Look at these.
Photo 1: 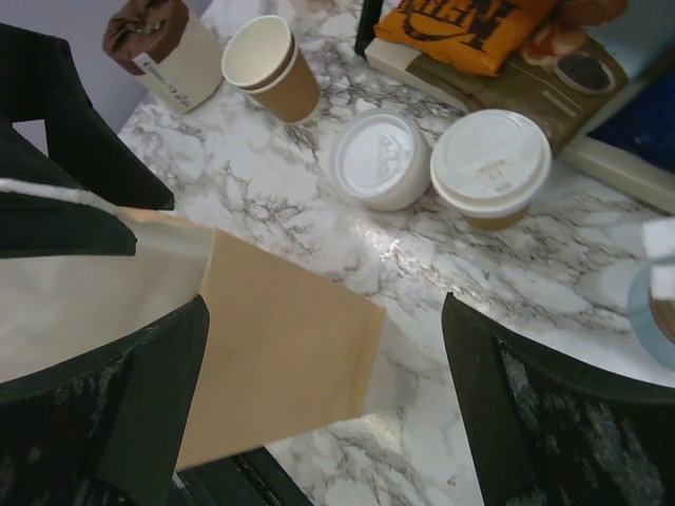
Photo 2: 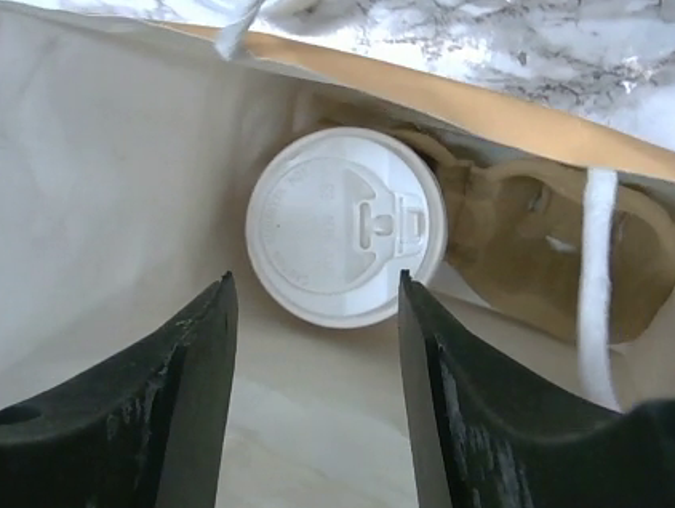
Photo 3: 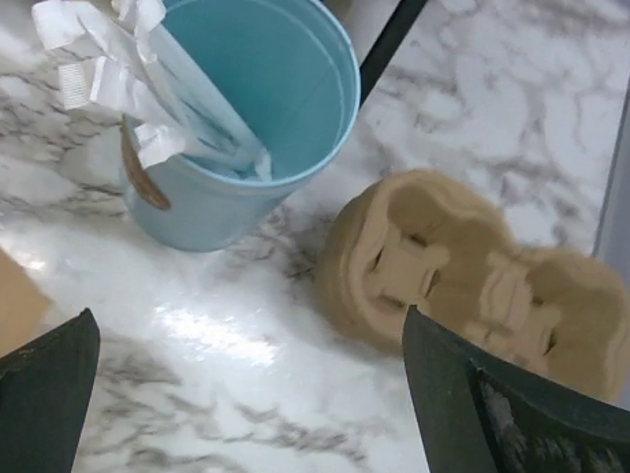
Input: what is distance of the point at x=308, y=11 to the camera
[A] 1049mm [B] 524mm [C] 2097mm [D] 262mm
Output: D
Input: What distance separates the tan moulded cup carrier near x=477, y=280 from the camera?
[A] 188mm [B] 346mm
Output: B
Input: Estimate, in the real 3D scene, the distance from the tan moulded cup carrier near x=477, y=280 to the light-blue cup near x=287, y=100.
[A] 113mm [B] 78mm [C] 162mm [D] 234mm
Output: C
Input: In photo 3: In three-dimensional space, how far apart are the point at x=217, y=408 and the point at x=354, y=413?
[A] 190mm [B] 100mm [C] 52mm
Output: B
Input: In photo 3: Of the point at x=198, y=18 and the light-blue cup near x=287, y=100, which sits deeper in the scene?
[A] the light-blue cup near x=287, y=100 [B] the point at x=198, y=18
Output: A
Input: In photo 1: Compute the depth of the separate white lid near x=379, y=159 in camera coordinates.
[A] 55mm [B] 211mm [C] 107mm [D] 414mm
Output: D
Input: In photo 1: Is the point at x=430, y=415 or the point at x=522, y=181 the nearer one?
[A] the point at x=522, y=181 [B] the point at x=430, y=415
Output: A
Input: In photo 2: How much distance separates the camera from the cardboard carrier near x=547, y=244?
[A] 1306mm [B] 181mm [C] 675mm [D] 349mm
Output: D
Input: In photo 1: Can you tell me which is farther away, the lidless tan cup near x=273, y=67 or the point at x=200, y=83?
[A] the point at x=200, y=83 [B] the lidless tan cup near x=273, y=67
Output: A
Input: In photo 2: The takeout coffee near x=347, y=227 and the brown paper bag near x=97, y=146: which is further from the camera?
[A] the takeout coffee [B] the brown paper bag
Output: A
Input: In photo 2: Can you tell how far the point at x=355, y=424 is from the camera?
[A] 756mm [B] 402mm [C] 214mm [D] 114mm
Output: C
